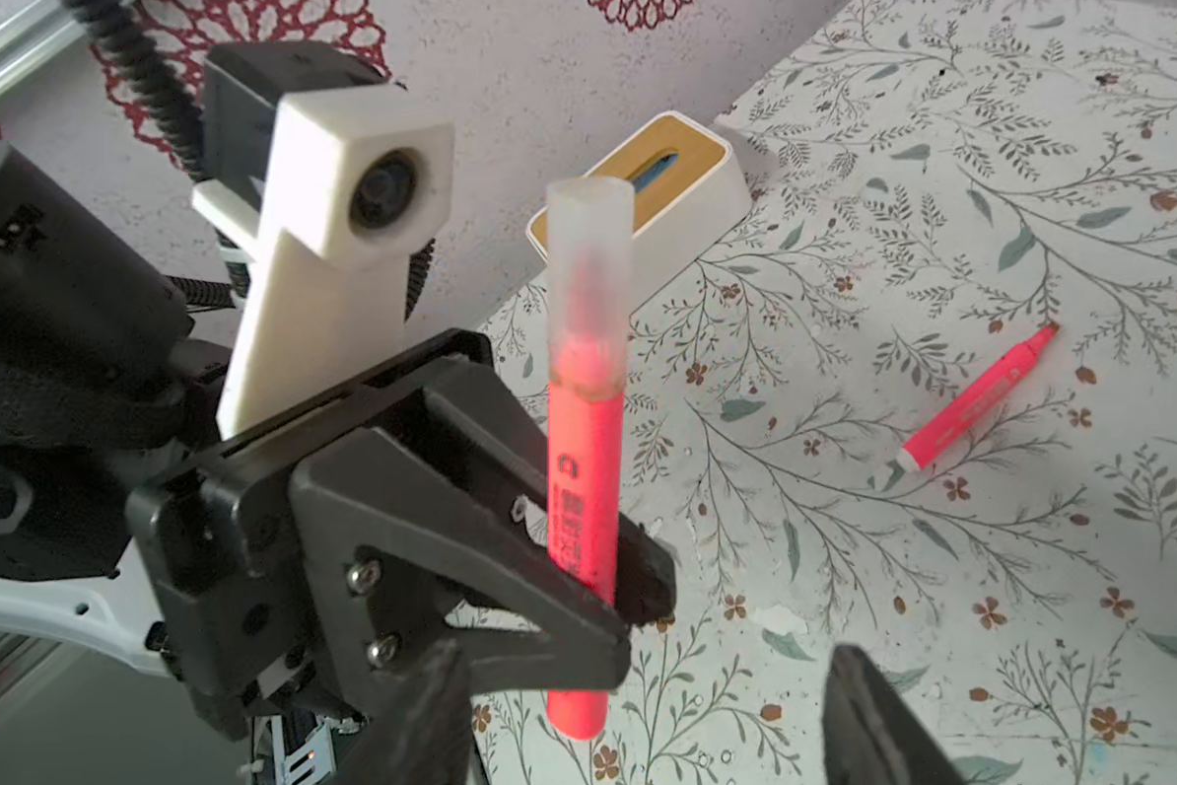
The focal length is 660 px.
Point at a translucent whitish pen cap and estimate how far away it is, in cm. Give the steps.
Position in the image: (590, 204)
Edges: (590, 177), (590, 394)
Span in pixels = 394 - 177 = 217 px
Real span ≈ 3.6 cm
Distance from the camera = focal length · real span / span in pixels = 660 · 3.6 / 217 = 10.9 cm
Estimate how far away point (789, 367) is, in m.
0.468
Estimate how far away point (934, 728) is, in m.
0.309
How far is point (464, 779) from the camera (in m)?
0.091
